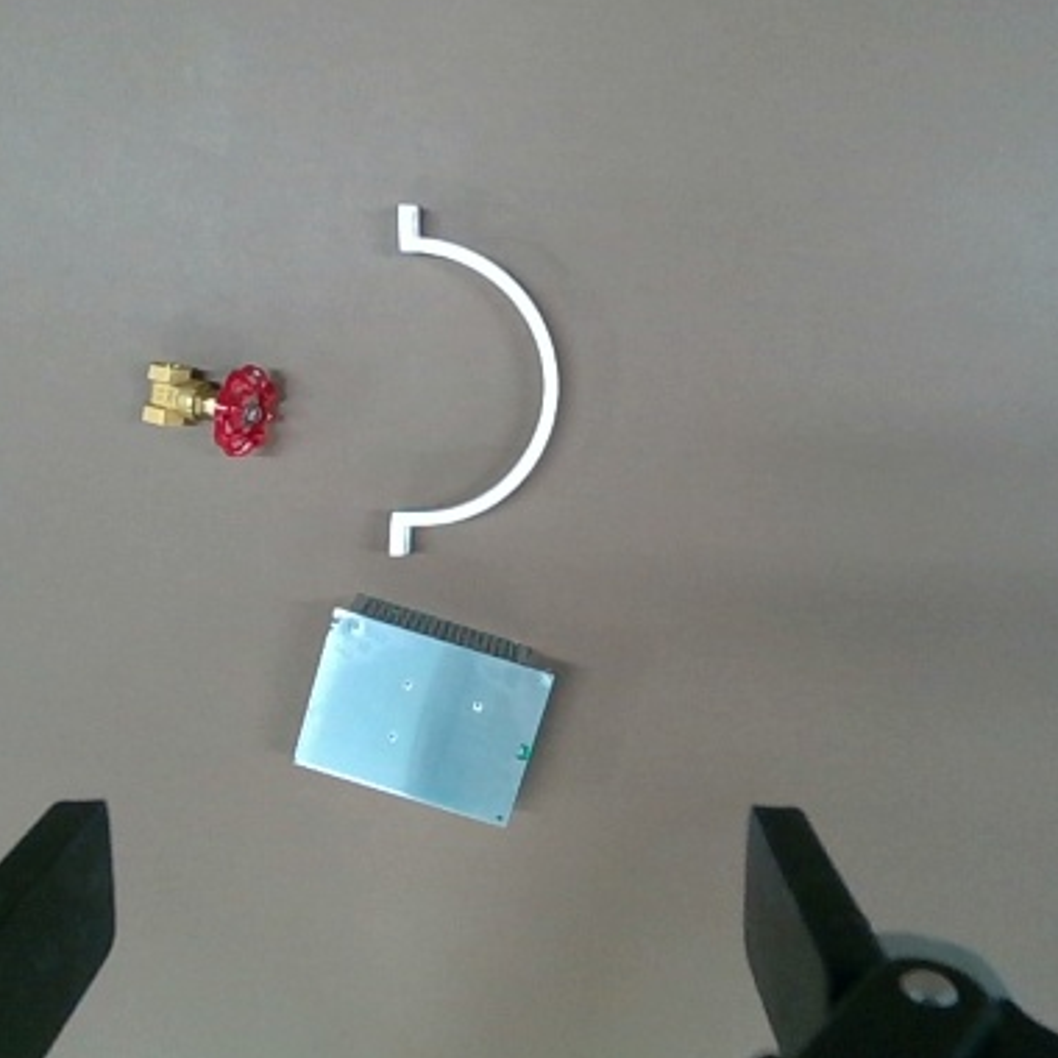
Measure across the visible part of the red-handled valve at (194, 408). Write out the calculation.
True size ≈ 7.5 cm
Edges: (146, 407), (277, 411)
Apparent size = √((277 − 146)² + (411 − 407)²) = 131 px
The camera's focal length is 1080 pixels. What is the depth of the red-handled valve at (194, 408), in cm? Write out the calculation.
Depth = focal length × true size ÷ apparent size = 1080 × 7.5 ÷ 131 = 61.8 cm
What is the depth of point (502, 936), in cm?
67.4
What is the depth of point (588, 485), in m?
0.630
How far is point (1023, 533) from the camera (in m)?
0.618
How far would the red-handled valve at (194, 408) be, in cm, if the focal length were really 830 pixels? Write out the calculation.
Depth = focal length × true size ÷ apparent size = 830 × 7.5 ÷ 131 = 47.5 cm
